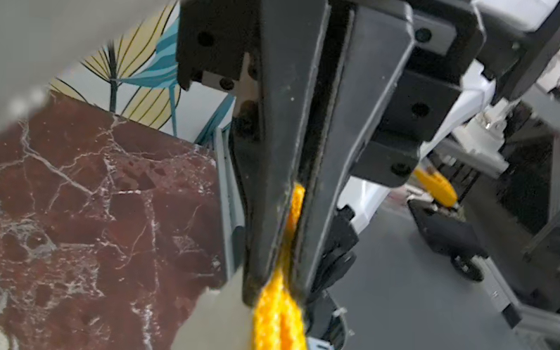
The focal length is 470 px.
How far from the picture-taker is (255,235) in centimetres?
11.6

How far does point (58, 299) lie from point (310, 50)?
37.7 centimetres

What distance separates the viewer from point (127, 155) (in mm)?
609

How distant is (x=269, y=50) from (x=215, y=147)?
2.007 ft

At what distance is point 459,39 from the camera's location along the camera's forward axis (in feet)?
0.525

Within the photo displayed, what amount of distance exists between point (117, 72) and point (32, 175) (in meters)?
0.234

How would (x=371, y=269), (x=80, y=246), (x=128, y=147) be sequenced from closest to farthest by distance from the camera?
(x=80, y=246) < (x=128, y=147) < (x=371, y=269)

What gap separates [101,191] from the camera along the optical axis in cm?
54.0

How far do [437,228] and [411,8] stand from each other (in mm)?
746

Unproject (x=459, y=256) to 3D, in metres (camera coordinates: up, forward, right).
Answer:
(-0.131, 0.845, 0.321)

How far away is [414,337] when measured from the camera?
2.085ft

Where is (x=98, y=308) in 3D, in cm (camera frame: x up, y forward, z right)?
(-10.7, 43.6, -15.8)

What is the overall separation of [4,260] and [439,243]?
0.663 metres

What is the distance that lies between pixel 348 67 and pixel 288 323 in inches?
2.59

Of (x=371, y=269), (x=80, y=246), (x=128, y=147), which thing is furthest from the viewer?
(x=371, y=269)

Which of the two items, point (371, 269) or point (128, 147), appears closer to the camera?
point (128, 147)

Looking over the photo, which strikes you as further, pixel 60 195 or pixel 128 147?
pixel 128 147

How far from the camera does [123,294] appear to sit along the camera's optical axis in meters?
0.460

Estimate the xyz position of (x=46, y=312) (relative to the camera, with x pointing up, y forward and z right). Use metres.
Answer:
(-0.103, 0.411, -0.192)

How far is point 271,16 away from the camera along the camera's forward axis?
0.435ft

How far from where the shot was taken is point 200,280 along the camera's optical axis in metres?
0.524

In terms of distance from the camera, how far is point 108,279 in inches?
18.24
